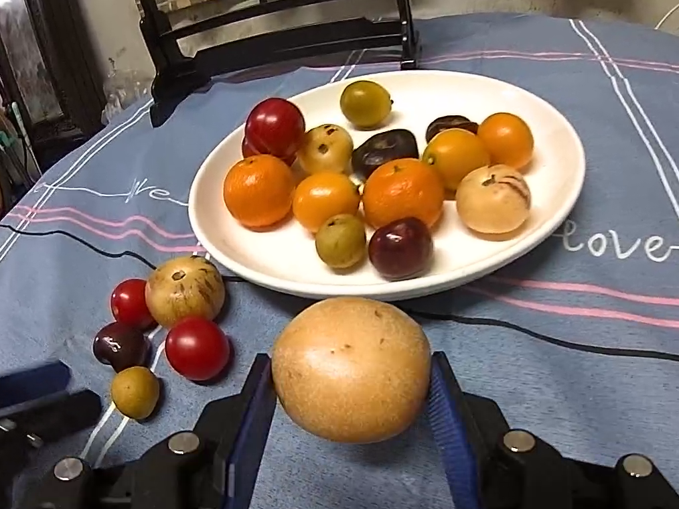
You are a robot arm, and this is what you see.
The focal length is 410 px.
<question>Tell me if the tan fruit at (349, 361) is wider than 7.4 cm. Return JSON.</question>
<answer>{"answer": false}</answer>
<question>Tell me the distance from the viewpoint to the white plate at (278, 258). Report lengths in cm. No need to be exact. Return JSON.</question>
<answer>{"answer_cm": 23}</answer>
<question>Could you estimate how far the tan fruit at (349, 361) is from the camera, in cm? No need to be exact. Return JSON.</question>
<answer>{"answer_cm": 10}</answer>
